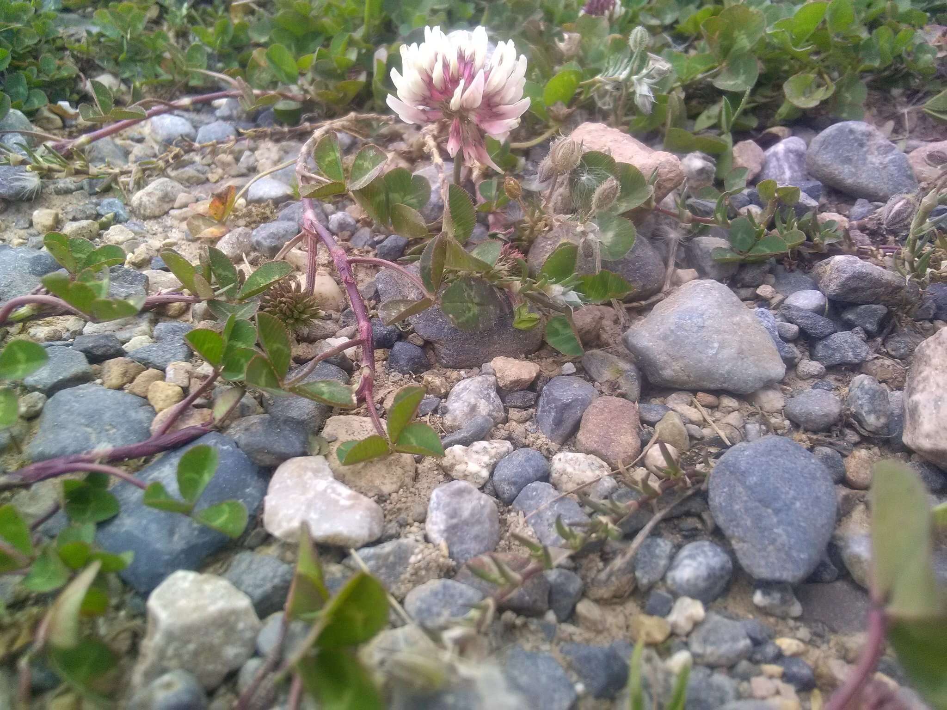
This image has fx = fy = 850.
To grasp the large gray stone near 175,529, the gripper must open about 27 mm.
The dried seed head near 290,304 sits 137 mm from the camera.
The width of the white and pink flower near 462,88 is 22 mm.
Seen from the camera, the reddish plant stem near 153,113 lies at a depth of 183 mm.
